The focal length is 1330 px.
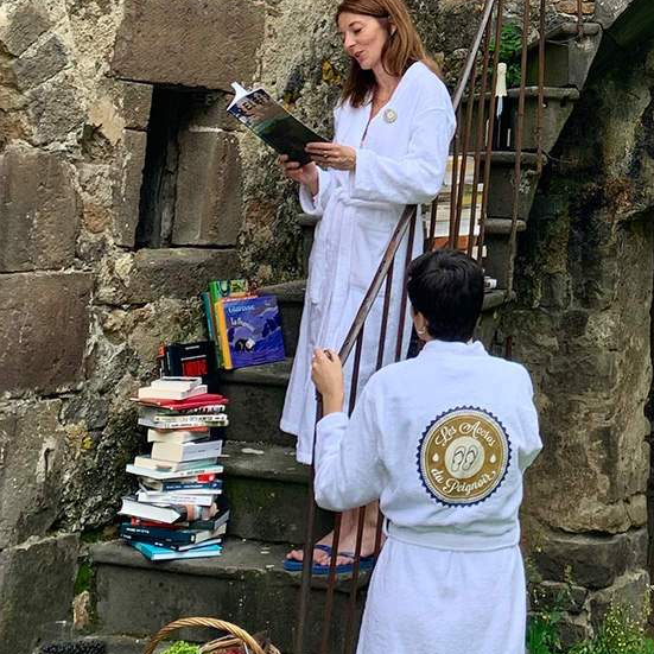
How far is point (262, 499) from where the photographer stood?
4373mm

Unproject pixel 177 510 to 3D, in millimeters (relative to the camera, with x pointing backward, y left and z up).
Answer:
(-4243, 478, -589)

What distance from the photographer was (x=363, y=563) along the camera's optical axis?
3959mm

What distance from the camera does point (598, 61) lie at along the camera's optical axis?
5.36 meters

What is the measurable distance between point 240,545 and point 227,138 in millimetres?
1470

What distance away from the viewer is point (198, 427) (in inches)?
170

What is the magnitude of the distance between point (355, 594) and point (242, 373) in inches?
48.6

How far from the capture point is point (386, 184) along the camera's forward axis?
3.99 m

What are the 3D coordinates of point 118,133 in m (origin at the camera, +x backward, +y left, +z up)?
(-4.34, 0.67, 0.62)

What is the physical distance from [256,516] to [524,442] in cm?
142

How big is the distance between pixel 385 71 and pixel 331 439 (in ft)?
4.68

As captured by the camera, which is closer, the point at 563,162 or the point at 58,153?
the point at 58,153

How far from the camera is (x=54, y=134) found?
13.5 ft

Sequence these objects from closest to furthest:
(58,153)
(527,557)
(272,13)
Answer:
1. (58,153)
2. (272,13)
3. (527,557)

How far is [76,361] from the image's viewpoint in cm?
423

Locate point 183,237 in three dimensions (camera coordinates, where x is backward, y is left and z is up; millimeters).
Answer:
(-4733, 507, 314)

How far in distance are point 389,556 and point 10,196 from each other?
5.40ft

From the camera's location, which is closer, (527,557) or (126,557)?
(126,557)

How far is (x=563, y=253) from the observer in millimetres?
5865

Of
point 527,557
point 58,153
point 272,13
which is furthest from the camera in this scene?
point 527,557

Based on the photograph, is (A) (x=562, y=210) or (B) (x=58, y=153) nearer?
(B) (x=58, y=153)

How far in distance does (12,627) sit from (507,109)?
9.13ft

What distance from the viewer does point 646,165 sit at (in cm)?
564
